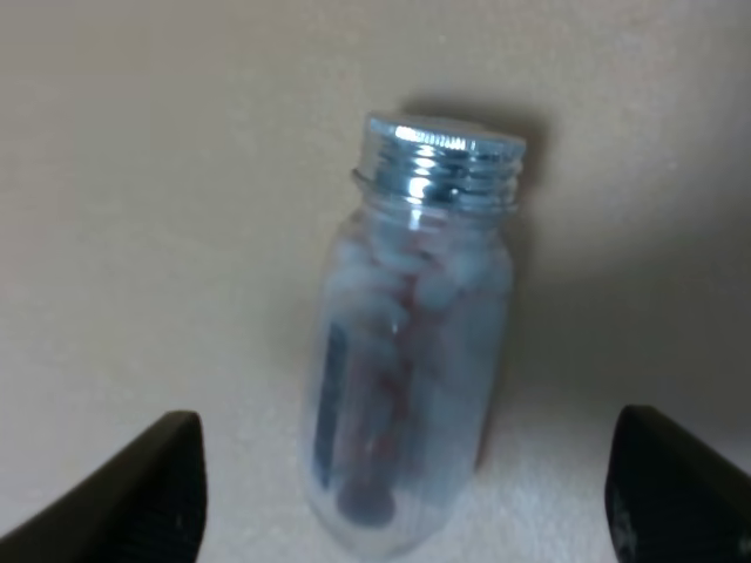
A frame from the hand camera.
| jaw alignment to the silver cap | Right: 0 inches / up: 2 inches. |
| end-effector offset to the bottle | Right: 0 inches / up: 1 inch / forward: 1 inch. |
